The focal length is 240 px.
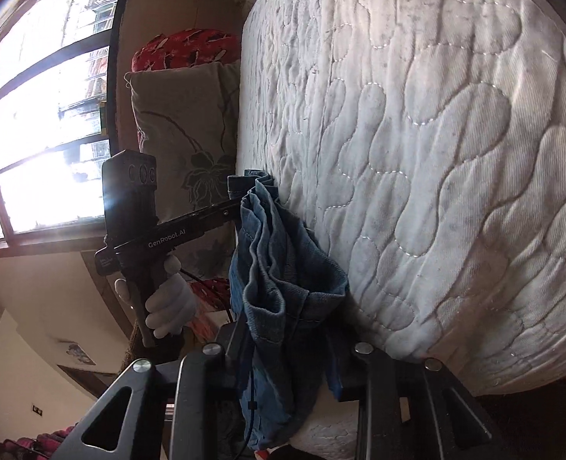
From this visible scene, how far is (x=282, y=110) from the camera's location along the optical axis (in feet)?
0.519

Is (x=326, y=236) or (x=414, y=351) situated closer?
(x=414, y=351)

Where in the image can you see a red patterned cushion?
(186, 50)

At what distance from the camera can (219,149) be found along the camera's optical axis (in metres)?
0.529

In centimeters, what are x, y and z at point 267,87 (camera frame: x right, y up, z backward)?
(-1.4, 13.0, -18.7)

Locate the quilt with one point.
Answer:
(433, 169)

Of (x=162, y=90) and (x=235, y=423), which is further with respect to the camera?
(x=235, y=423)

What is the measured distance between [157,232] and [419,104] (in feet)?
0.601

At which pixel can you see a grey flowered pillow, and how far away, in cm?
(186, 131), 47.5 cm

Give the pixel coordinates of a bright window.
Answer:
(40,131)

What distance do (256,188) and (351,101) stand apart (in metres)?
0.106

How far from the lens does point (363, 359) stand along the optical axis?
2.74 inches

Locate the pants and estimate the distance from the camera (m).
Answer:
(279, 254), 0.119 m

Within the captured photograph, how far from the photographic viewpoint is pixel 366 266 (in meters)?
0.086

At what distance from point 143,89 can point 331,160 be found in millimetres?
522

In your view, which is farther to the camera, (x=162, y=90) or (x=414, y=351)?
(x=162, y=90)

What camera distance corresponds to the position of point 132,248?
0.166 m

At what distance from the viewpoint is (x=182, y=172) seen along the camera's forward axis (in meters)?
0.528

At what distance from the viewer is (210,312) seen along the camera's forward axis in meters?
0.954

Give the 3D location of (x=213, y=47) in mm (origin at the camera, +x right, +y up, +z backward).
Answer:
(-175, 465, -451)

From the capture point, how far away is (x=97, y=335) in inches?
48.42

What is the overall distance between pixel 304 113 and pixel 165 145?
48.2 cm
